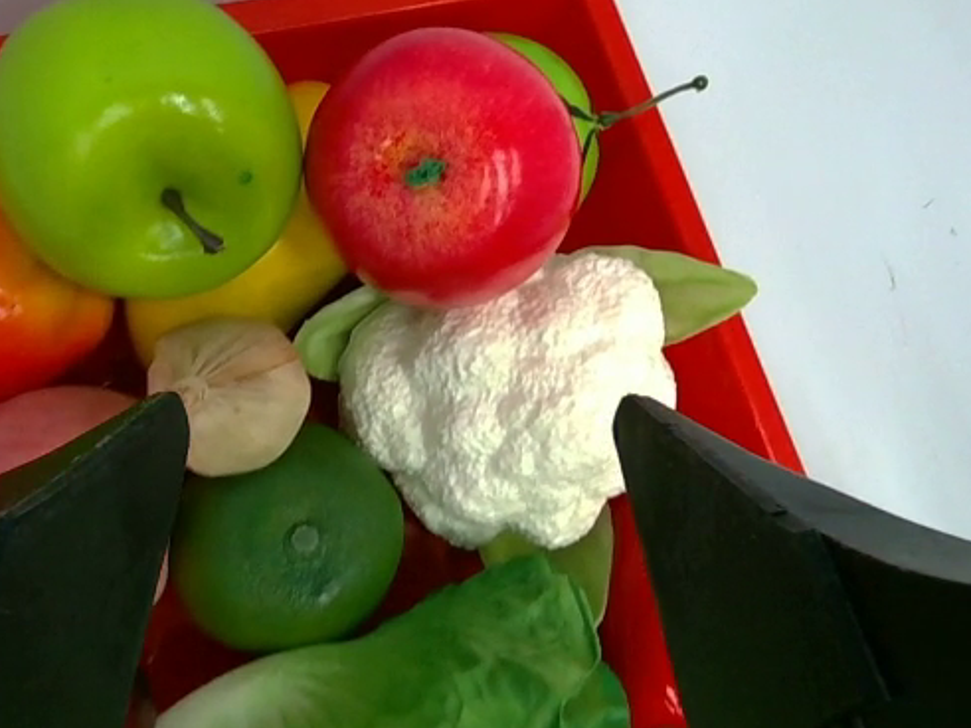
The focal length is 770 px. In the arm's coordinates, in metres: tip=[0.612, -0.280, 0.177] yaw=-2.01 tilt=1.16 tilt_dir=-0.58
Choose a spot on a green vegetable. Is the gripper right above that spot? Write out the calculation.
Green vegetable: at (485, 687)
Going straight down, the gripper lands at: (305, 462)
Gap right in the picture ≈ 0.045 m
Gap up in the picture ≈ -0.061 m
Picture right, in the arm's axes = (cos(yaw), sin(yaw)) = (cos(-2.01), sin(-2.01)) = (-0.425, -0.905)
Picture up, in the arm's axes = (-sin(yaw), cos(yaw)) = (0.905, -0.425)
Move = gap right · picture right + gap up · picture up = 0.045 · (-0.425, -0.905) + (-0.061) · (0.905, -0.425) = (-0.074, -0.015) m
New position = tip + move = (0.612, -0.280) + (-0.074, -0.015) = (0.538, -0.295) m
Length of the move = √((-0.074)² + (-0.015)²) = 0.076 m
Lined up (within 0.02 m)? 0.076 ≥ 0.02, so no
